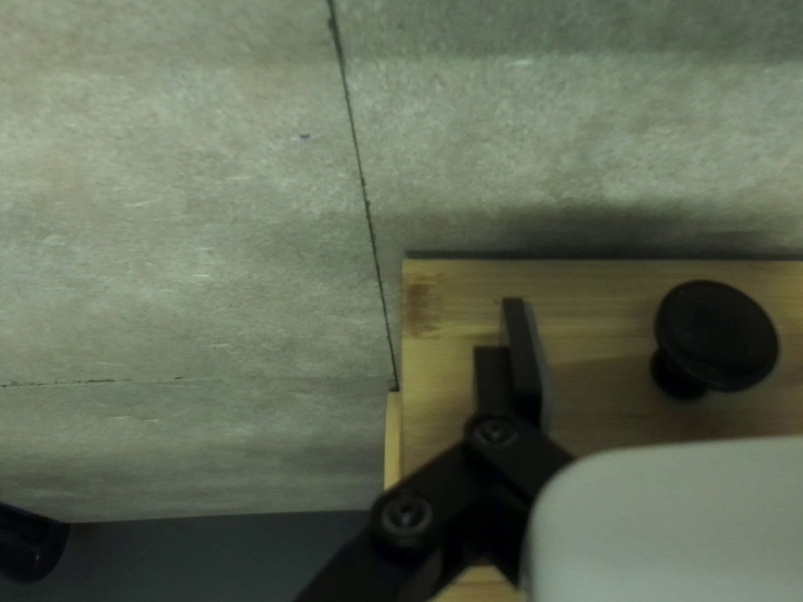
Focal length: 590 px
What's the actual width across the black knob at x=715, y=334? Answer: About 3.2 centimetres
